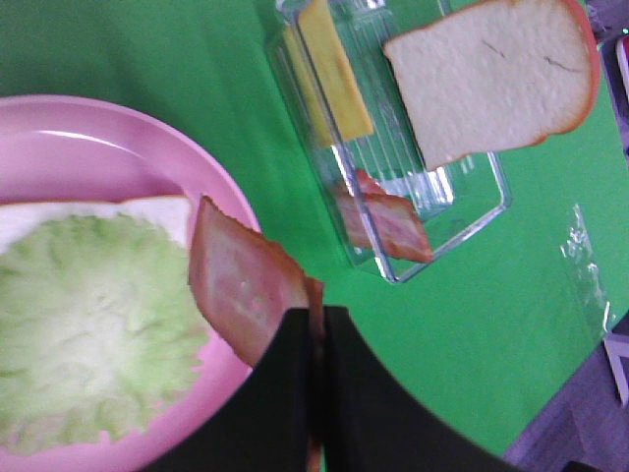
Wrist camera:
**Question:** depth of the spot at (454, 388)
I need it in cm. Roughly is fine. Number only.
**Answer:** 42

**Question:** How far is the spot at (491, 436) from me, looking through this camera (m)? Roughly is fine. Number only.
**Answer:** 0.44

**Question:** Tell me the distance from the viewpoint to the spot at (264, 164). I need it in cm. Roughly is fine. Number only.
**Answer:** 32

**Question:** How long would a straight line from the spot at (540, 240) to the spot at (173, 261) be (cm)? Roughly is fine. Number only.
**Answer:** 37

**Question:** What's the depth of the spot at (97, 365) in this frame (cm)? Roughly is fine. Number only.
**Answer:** 24

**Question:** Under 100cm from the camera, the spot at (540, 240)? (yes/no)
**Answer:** yes

